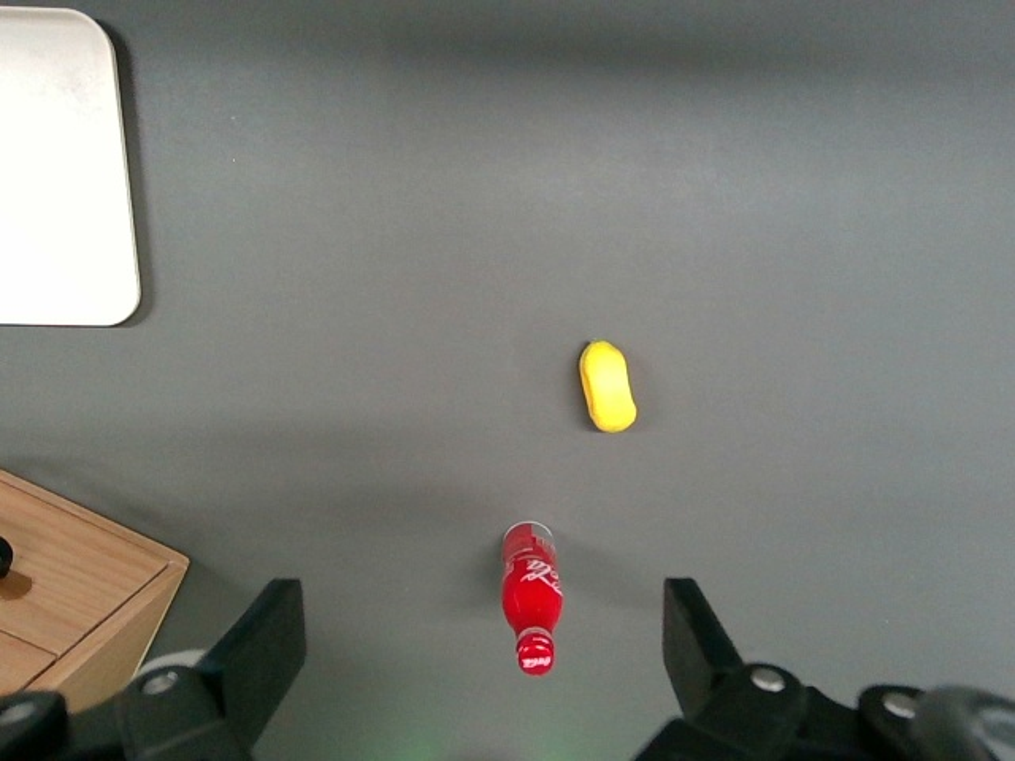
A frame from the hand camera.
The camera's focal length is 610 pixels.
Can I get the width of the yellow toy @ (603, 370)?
41 millimeters
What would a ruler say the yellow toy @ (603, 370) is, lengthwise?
87 millimeters
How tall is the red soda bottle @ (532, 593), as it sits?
192 millimeters
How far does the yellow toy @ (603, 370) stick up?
44 millimeters
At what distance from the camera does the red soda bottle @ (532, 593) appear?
502 millimeters
